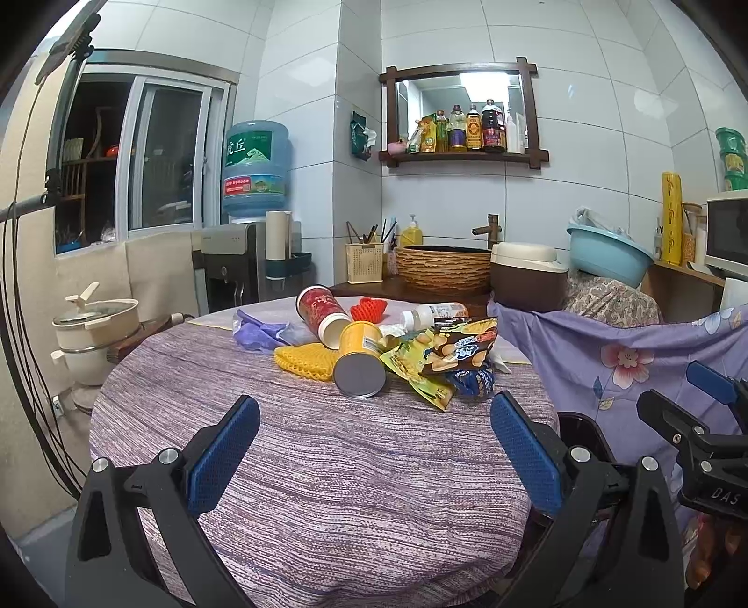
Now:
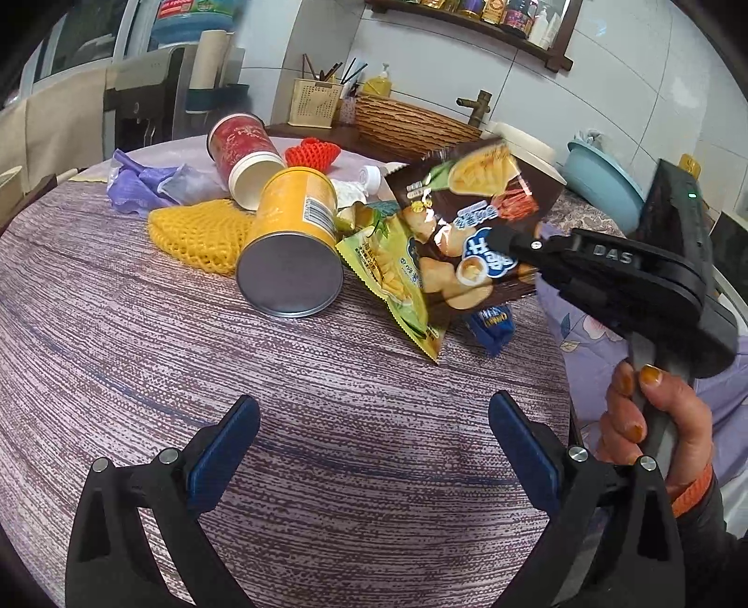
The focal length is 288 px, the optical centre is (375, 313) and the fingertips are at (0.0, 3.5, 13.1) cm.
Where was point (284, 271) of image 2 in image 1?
[357, 373]
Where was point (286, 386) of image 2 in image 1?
[360, 422]
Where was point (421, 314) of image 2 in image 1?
[431, 386]
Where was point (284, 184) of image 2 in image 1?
[351, 332]
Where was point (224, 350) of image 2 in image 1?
[328, 409]
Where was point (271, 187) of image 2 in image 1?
[345, 334]
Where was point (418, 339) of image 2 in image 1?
[431, 400]
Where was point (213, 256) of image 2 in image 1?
[318, 370]
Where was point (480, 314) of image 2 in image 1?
[456, 375]
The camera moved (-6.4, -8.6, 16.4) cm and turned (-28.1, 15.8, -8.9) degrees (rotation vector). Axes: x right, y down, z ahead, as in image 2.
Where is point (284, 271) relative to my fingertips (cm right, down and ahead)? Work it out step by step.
In image 1: (357, 373)
Lens distortion: small
Corrected for the turn = (357, 373) rotated by (28.1, -15.8, 8.9) degrees = (273, 217)
Parallax in y = 217 - 271 = -54 px
Pixels from centre = 217 - 313 = -96 px
Depth = (focal length × move down - pixels from centre × move ahead) / parallax = (288 × (-8.6) - (-96) × 16.4) / (-54) = (-2476.8 - (-1574.4)) / (-54) = -902.4 / (-54) = 16.7 cm
Right of the camera ≈ -5.5 cm
Down from the camera ≈ -2.6 cm
From the fingertips = (right, down, depth) - fingertips = (-5.5, -2.6, 16.7) - (0.0, 3.5, 13.1) = (-5.5, -6.1, 3.6) cm
Between the fingers? no
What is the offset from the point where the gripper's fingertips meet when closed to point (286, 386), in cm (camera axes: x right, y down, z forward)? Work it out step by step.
In image 1: (360, 422)
Lens distortion: small
Corrected for the turn = (360, 422) rotated by (28.1, -15.8, 8.9) degrees = (273, 267)
Parallax in y = 267 - 386 = -119 px
Pixels from centre = 267 - 313 = -46 px
Depth = (focal length × move down - pixels from centre × move ahead) / parallax = (288 × (-8.6) - (-46) × 16.4) / (-119) = (-2476.8 - (-754.4)) / (-119) = -1722.4 / (-119) = 14.5 cm
Right of the camera ≈ -4.7 cm
Down from the camera ≈ 3.8 cm
From the fingertips = (right, down, depth) - fingertips = (-4.7, 3.8, 14.5) - (0.0, 3.5, 13.1) = (-4.7, 0.3, 1.4) cm
Between the fingers? maybe
